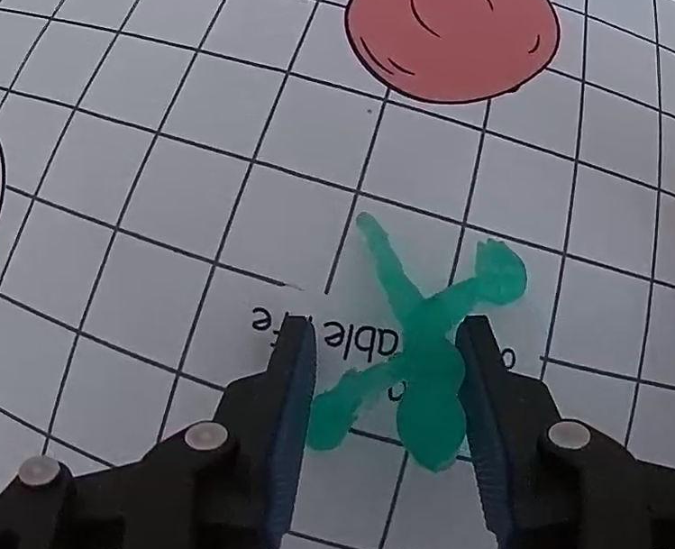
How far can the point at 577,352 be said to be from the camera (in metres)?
0.136

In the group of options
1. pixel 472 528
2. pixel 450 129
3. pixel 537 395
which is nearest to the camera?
pixel 537 395

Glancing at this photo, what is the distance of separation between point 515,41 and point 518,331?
9.1 centimetres

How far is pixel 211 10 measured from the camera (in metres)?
0.157

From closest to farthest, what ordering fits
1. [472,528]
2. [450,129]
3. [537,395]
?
[537,395] < [472,528] < [450,129]

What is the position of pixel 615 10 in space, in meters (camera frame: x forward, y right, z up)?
(0.163, 0.099, 0.092)

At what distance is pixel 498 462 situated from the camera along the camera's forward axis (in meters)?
0.079

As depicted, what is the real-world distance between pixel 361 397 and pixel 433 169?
6.3cm

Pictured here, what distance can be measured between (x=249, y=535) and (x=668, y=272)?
0.135 metres

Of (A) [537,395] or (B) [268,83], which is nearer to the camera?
(A) [537,395]

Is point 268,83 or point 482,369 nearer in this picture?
point 482,369

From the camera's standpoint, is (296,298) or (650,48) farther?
(650,48)

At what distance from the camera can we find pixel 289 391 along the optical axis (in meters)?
0.092

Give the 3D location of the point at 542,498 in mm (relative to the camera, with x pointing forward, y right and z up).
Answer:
(71, 28, -33)

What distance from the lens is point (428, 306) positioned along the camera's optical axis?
0.446 ft

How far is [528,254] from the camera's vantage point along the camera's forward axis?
14.2cm

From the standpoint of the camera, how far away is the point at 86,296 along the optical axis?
0.136 meters

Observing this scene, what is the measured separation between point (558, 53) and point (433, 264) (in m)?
0.083

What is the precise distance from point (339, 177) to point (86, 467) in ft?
0.336

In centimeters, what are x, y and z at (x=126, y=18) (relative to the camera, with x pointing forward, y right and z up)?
(15.6, -7.0, 8.0)

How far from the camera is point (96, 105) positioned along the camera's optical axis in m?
0.149

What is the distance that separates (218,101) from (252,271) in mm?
51

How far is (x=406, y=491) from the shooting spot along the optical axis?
0.128 meters
